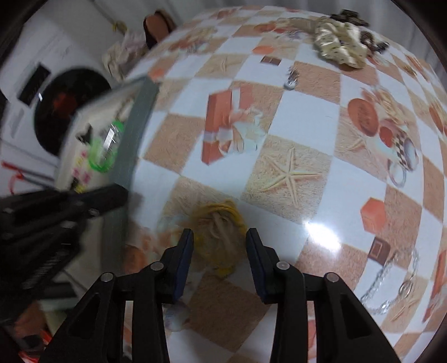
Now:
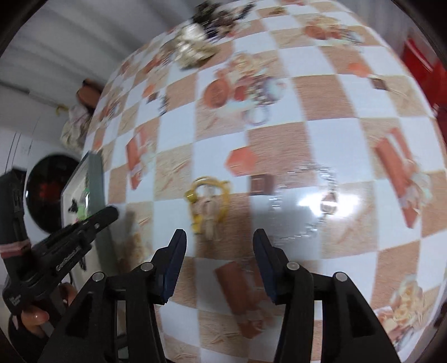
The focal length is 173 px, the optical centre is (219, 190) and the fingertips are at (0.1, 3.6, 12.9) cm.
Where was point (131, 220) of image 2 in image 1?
[178, 206]
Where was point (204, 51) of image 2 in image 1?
[356, 59]
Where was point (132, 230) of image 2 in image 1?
[174, 221]
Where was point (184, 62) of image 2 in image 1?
[328, 52]
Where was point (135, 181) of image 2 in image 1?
[213, 151]
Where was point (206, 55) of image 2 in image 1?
[355, 65]
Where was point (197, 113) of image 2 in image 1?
[341, 123]
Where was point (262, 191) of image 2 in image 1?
[376, 257]
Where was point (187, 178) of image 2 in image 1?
[311, 198]
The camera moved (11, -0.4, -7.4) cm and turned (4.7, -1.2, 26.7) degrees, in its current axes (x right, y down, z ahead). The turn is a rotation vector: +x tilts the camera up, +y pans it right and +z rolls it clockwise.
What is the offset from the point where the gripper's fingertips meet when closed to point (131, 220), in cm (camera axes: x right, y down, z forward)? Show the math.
In image 1: (178, 206)
Lens distortion: too large to triangulate
Depth by eye ≈ 23.0 cm
Right of the camera ≈ -13.1 cm
Down from the camera ≈ 4.4 cm
From the fingertips = (right, down, depth) - fingertips = (-13.1, 4.4, 23.0) - (0.1, 3.6, 12.9) = (-13.2, 0.8, 10.1) cm
Would closing now pinch that exact spot? no
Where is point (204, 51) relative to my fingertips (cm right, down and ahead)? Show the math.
In image 1: (356, 59)
Lens distortion: too large to triangulate
Depth by eye ≈ 20.3 cm
Right of the camera ≈ -2.3 cm
Down from the camera ≈ -21.8 cm
From the fingertips = (right, down, depth) - fingertips = (-2.3, -21.8, 20.3) - (0.1, 3.6, 12.9) = (-2.4, -25.4, 7.4) cm
Would closing now pinch that exact spot? no
